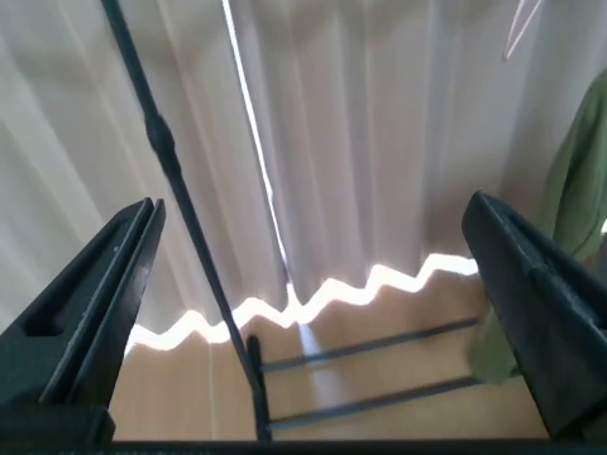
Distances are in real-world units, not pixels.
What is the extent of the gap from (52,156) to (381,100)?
687 millimetres

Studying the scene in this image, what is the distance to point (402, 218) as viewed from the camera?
1101mm

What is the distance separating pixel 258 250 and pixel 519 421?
788 mm

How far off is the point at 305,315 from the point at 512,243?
117.5cm

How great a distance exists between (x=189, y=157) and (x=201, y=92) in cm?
14.5

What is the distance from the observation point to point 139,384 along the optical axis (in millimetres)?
1228

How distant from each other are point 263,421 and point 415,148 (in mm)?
790

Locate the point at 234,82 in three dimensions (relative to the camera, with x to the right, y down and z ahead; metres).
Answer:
(-0.134, -0.279, 0.789)

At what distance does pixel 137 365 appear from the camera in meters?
1.27

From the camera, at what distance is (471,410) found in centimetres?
108.9

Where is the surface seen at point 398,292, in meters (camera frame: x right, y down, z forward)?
(0.306, 0.211, 1.358)

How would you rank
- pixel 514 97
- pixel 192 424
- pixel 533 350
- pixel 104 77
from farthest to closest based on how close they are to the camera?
1. pixel 192 424
2. pixel 514 97
3. pixel 104 77
4. pixel 533 350

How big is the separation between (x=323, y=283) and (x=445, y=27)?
0.73m

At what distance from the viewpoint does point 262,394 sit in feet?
3.59

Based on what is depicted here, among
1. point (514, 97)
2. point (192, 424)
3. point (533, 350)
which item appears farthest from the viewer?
point (192, 424)

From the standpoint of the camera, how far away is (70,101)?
752mm

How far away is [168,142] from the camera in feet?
1.86

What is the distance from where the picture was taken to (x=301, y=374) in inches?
46.93

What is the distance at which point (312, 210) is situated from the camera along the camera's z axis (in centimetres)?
104.1

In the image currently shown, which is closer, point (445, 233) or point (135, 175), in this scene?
point (135, 175)

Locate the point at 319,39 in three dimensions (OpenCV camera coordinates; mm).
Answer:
(28, -346, 763)

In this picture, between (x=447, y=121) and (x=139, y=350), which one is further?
(x=139, y=350)

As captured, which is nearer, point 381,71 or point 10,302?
point 381,71
